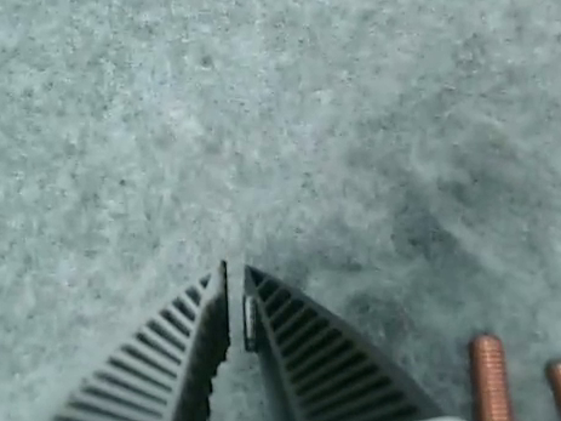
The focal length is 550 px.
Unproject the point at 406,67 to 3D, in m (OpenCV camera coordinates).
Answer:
(0.041, -0.046, 0.176)

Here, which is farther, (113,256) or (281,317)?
(113,256)

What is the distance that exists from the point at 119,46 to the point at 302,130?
0.07 metres

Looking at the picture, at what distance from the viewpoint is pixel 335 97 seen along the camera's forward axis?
0.17m

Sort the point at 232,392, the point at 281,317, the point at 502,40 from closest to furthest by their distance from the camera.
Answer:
the point at 281,317
the point at 232,392
the point at 502,40

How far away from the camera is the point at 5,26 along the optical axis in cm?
17.7

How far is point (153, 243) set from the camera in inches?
6.15

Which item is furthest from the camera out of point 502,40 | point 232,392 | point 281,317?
point 502,40

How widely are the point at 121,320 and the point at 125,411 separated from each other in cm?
6.5

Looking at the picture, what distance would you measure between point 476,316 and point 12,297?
12.8cm

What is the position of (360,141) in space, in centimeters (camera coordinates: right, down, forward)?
(2.5, -2.1, 16.7)

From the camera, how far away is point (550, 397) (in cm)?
14.5

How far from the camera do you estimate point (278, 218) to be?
0.522 feet

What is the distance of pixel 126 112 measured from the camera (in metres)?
0.17

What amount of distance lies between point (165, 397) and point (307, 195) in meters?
0.08

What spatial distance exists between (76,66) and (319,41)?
0.253 ft

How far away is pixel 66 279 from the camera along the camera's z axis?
0.15 m

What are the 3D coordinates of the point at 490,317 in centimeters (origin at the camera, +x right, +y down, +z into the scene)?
(5.9, 3.0, 15.2)

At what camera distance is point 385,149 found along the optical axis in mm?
167

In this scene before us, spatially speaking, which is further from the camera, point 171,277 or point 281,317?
point 171,277

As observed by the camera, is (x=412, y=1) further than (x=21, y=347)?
Yes

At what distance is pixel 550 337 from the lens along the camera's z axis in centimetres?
15.0

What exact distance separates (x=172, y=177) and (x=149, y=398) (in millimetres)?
84
